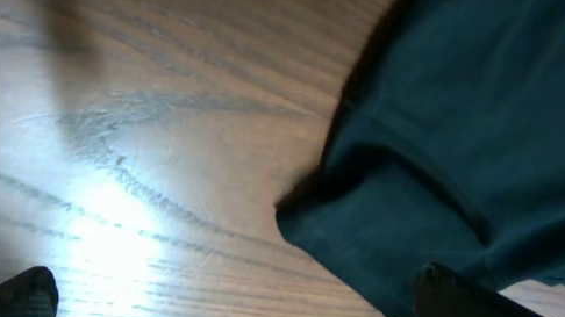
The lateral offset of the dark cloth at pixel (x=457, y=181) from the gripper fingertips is 13.6 centimetres right.
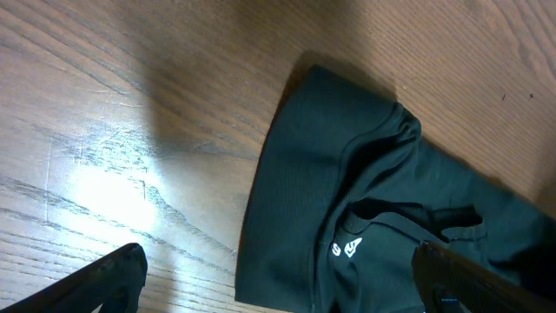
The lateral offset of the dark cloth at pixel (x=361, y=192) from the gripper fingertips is 6.1 centimetres right.
